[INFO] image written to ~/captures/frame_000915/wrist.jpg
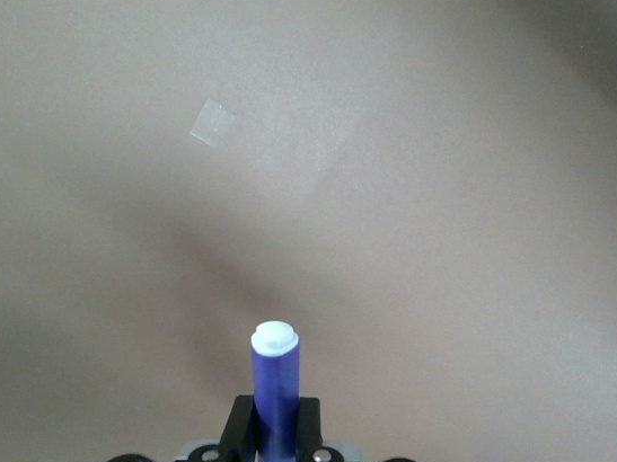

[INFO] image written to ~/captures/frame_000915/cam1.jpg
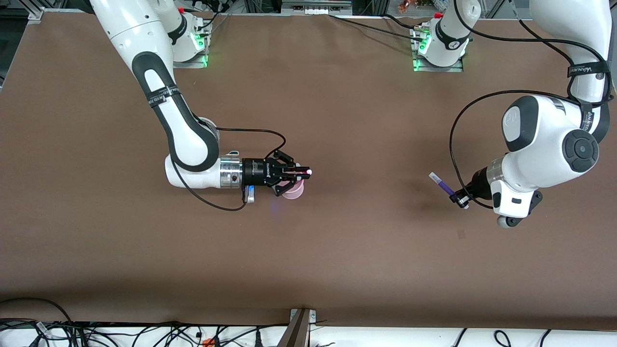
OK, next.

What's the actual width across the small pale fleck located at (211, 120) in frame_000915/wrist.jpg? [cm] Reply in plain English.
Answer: About 2.5 centimetres across.
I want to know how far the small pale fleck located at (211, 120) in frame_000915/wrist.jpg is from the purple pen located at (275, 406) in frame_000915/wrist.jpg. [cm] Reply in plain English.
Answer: approx 25.4 centimetres
